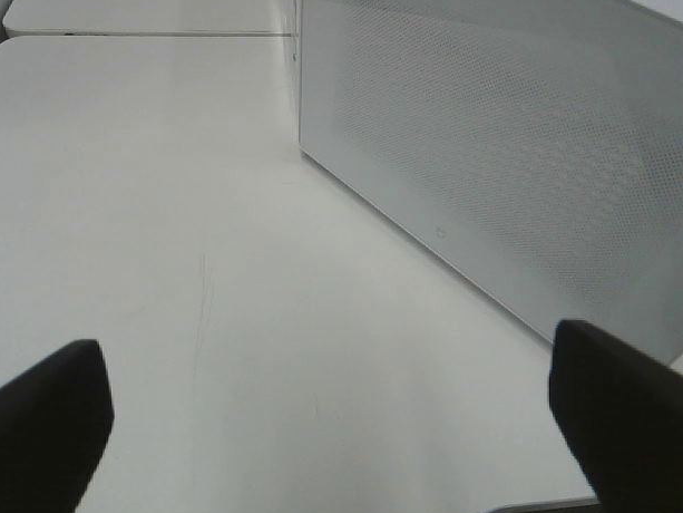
Find the depth of the spot at 119,262. Measure in cm. Round it.
About 45 centimetres.
Measure the straight-line distance from the spot at 308,451 to the spot at 581,231. Measure in cm. Round it.
About 22 centimetres.
Which of the spot at 581,231 or the spot at 177,165 is the shorter distance from the camera?
The spot at 581,231.
Quick one: depth of the spot at 628,104 in cm? Round it.
About 28 centimetres.
The spot at 308,451 — depth in cm? Round it.
About 36 centimetres.
Is the spot at 293,228 less than 100 centimetres away from where the picture was taken?
Yes.
Quick one: depth of the spot at 19,106 in cm? Round it.
About 57 centimetres.
